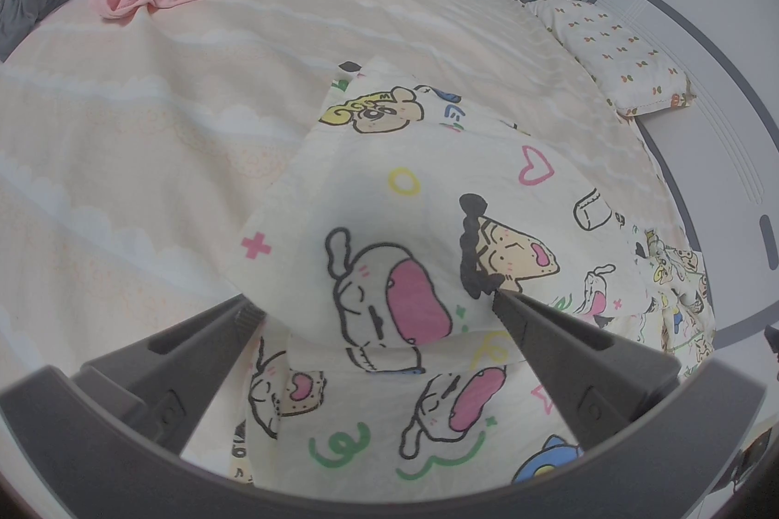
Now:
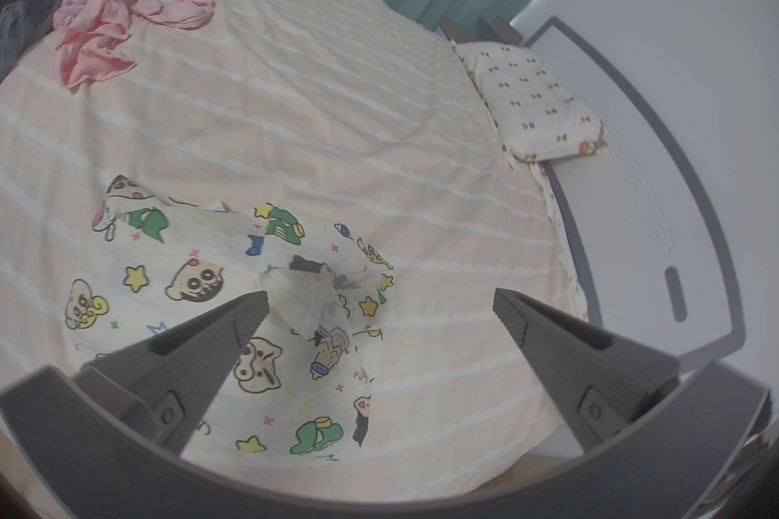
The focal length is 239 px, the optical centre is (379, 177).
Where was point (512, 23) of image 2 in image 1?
out of view
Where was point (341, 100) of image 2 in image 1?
[483, 40]
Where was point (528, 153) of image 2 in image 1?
[629, 107]
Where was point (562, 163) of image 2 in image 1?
[653, 118]
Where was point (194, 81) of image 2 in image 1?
[315, 3]
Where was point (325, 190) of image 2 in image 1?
[532, 131]
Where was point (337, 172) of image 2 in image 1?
[530, 112]
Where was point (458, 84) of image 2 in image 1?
[549, 39]
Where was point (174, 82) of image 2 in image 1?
[286, 3]
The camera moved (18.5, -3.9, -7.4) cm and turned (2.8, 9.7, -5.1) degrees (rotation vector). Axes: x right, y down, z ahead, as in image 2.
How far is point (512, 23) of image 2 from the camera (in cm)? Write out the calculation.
Match in image 1: out of view, so can't triangulate
Estimated depth ≈ 117.6 cm
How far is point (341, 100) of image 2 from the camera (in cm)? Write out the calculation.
Match in image 1: (483, 40)
Lens distortion: too large to triangulate
Estimated depth ≈ 41.6 cm
